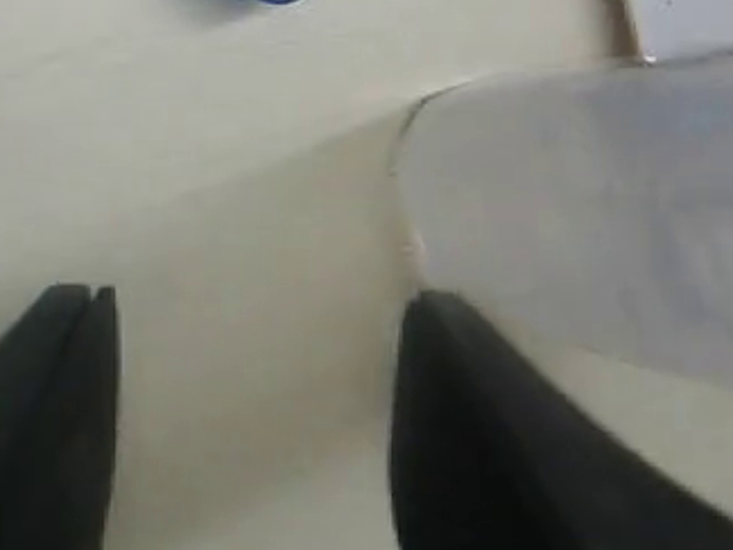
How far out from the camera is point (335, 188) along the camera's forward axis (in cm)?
29.5

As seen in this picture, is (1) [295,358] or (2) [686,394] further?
(2) [686,394]

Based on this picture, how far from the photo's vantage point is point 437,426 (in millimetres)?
106

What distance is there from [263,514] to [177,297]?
5.9 cm

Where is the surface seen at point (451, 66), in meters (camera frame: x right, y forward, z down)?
(0.024, 0.310, -0.058)

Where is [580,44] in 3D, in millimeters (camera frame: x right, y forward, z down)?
(63, 330, -68)

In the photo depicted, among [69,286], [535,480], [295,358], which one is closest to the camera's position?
[535,480]

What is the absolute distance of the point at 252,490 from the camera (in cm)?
28.9

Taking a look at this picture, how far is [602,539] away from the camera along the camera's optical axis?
0.07 meters

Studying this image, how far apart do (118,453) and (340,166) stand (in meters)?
0.09

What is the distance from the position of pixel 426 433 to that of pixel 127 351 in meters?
0.17

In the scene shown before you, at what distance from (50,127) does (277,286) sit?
0.07 m

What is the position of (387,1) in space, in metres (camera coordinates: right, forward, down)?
(0.006, 0.299, -0.075)

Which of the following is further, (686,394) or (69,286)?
(686,394)

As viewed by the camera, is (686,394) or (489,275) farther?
(686,394)

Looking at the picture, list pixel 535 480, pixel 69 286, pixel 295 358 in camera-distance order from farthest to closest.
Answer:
pixel 295 358
pixel 69 286
pixel 535 480

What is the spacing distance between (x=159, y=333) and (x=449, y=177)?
0.08 meters

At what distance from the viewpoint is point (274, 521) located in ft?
0.96

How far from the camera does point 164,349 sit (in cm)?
27.6

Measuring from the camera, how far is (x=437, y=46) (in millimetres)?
307

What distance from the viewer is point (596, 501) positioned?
3.15 inches

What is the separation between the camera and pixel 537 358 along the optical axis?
12.91 inches

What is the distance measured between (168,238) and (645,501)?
8.12 inches
